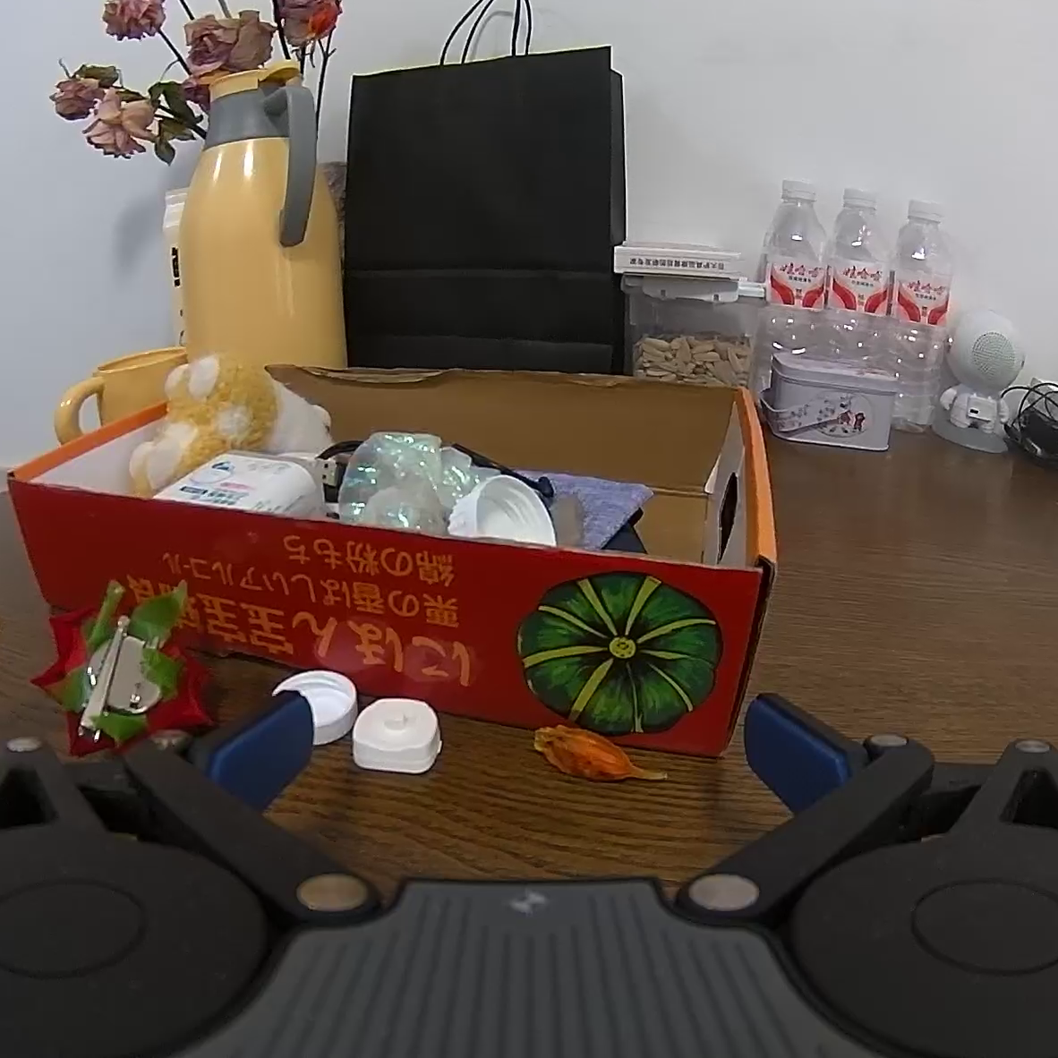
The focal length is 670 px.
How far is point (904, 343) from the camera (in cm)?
53.1
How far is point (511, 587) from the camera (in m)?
0.189
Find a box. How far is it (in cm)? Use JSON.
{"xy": [636, 647], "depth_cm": 18.7}
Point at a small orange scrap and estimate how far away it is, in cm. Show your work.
Pixel: (582, 753)
Edges: (534, 741), (666, 774)
Size in pixels = √((666 − 534)² + (774 − 741)²) = 136 px
Actual size ≈ 4.2 cm
Distance = focal length × actual size / size in pixels = 670 × 4.2 / 136 = 20.7 cm
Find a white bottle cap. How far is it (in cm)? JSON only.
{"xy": [397, 732], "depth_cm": 20.1}
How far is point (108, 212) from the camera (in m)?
0.720
